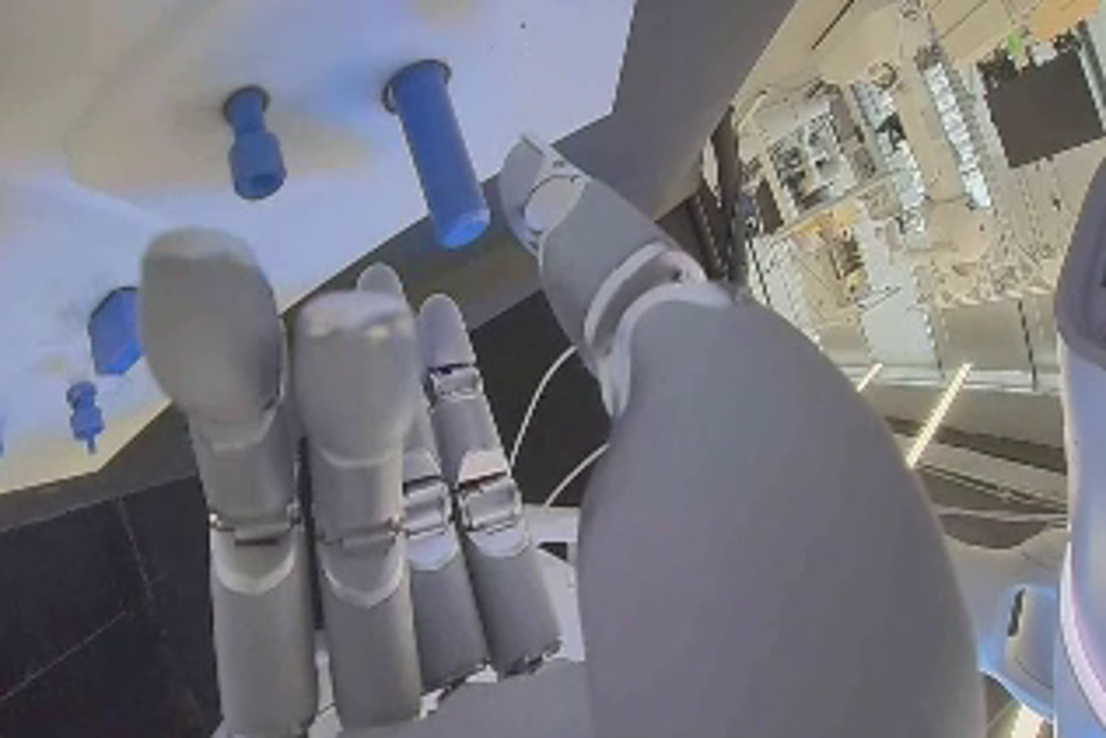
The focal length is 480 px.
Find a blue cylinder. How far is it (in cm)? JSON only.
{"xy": [439, 155], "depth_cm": 12.0}
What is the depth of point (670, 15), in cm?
17.6
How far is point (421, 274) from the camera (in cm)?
31.3
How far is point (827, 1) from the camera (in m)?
1.901
